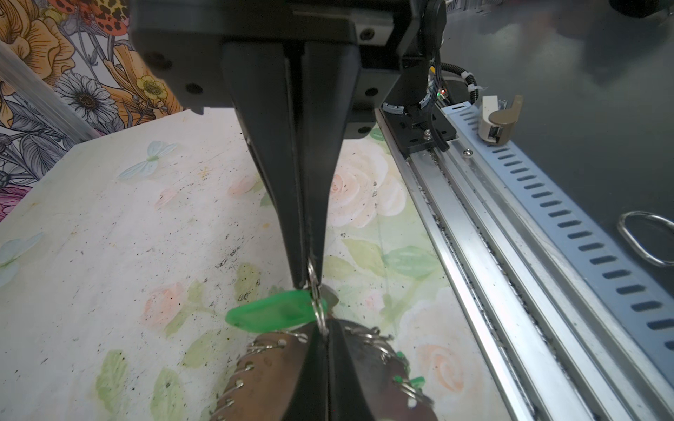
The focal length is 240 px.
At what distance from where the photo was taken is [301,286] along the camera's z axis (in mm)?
84

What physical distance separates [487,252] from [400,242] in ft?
0.24

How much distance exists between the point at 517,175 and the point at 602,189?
64mm

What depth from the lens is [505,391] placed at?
0.15m

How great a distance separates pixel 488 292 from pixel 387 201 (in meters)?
0.12

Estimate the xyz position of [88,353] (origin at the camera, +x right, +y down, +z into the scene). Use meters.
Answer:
(-0.239, 0.141, 0.235)

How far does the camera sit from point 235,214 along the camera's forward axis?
30.7cm

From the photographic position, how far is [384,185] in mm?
279

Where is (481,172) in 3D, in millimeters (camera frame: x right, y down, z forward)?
(168, -31, 259)

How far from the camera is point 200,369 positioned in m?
0.20

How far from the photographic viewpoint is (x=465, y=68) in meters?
0.39

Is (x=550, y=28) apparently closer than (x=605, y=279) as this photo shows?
No

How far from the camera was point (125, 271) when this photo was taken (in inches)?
11.48

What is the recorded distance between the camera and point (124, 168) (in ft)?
1.49

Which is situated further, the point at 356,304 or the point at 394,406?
the point at 356,304

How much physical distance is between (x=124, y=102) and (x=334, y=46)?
780 millimetres

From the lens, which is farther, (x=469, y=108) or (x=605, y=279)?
(x=469, y=108)

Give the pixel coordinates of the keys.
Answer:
(269, 311)
